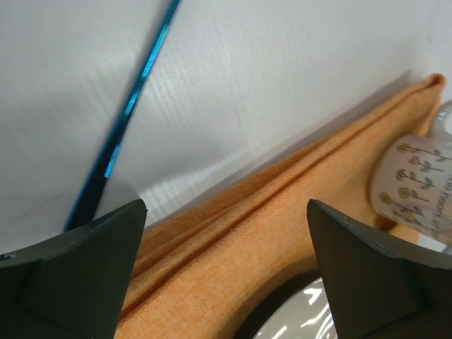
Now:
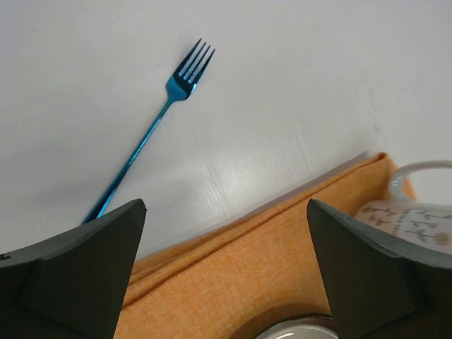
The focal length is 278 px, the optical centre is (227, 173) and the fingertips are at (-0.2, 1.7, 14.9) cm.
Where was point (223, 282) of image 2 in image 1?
[245, 254]
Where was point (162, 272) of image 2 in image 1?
[168, 263]
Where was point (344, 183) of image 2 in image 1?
[395, 116]
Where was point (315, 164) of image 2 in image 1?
[354, 88]
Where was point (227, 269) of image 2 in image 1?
[252, 239]
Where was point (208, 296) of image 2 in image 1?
[226, 275]
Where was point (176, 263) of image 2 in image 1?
[188, 248]
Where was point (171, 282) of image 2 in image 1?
[182, 274]
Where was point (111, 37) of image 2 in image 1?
out of view
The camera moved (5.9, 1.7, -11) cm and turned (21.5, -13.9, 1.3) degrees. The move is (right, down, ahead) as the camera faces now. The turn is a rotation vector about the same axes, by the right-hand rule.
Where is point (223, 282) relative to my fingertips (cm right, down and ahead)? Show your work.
In image 1: (245, 254)
Lens distortion: small
Without the rotation = (245, 254) rotated by (-21.5, 13.9, -1.3) degrees = (332, 396)
Disparity in y = 396 - 282 = 114 px
Pixels from centre = 396 - 173 = 223 px
Depth = (focal length · move down - pixels from centre · move ahead) / disparity = (278 · 1.7 - 223 · (-11)) / 114 = (472.6 - (-2453)) / 114 = 2925.6 / 114 = 25.7 cm
Right of the camera = (x - centre x) · depth / focal length = (223 - 227) · 25.7 / 278 = -0.4 cm
Down from the camera = (y - centre y) · depth / focal length = (282 - 173) · 25.7 / 278 = 10.1 cm
Offset = (right, down, depth) - fingertips = (-0.4, 10.1, 25.7) - (-0.2, 1.7, 14.9) = (-0.2, 8.4, 10.8) cm
Between the fingers? no
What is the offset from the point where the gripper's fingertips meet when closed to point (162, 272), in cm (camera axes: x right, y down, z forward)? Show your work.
In image 1: (168, 263)
Lens distortion: small
Without the rotation = (168, 263) rotated by (-21.5, 13.9, -1.3) degrees = (235, 399)
Disparity in y = 399 - 272 = 127 px
Pixels from centre = 399 - 173 = 226 px
Depth = (focal length · move down - pixels from centre · move ahead) / disparity = (278 · 1.7 - 226 · (-11)) / 127 = (472.6 - (-2486)) / 127 = 2958.6 / 127 = 23.3 cm
Right of the camera = (x - centre x) · depth / focal length = (162 - 227) · 23.3 / 278 = -5.4 cm
Down from the camera = (y - centre y) · depth / focal length = (272 - 173) · 23.3 / 278 = 8.3 cm
Offset = (right, down, depth) - fingertips = (-5.4, 8.3, 23.3) - (-0.2, 1.7, 14.9) = (-5.2, 6.6, 8.4) cm
Between the fingers? no
